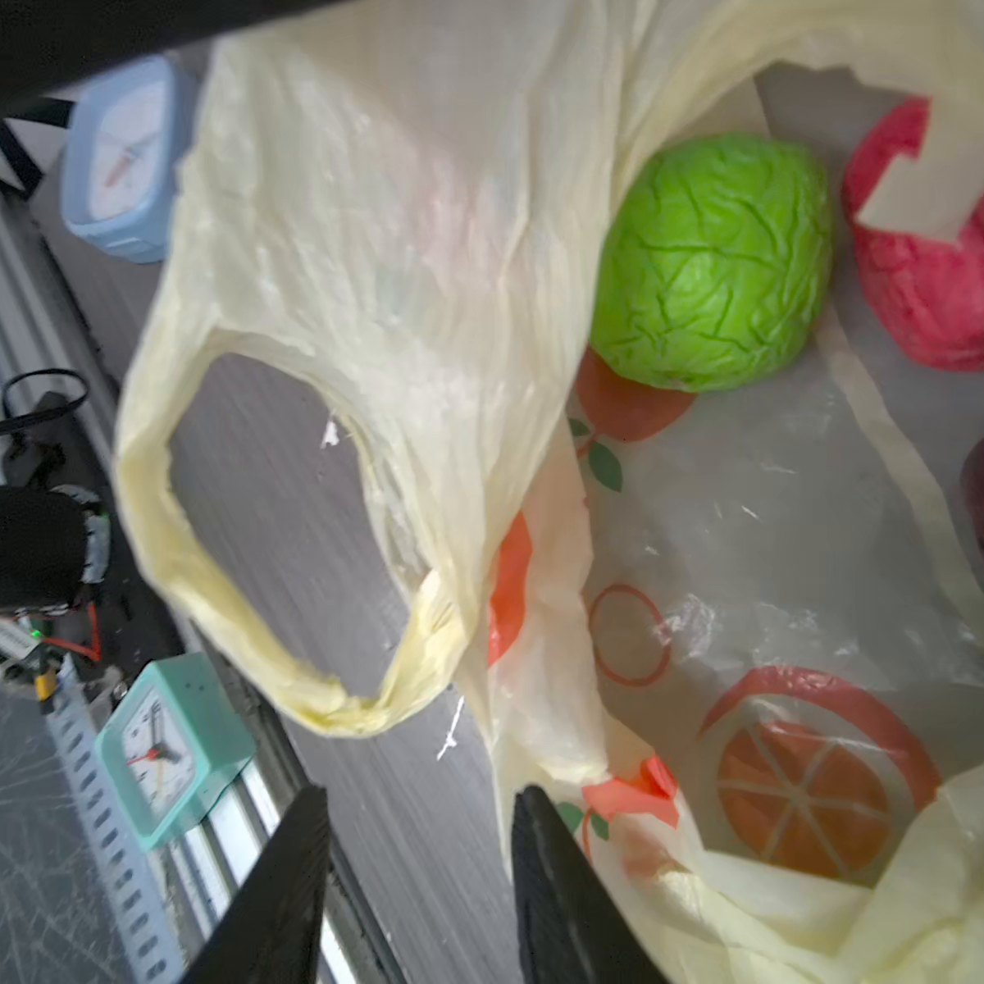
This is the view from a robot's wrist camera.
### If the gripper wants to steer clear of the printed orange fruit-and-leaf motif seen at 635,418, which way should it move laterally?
left

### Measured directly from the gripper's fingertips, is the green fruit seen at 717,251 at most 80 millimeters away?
nope

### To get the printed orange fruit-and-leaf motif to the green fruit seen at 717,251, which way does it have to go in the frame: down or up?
up

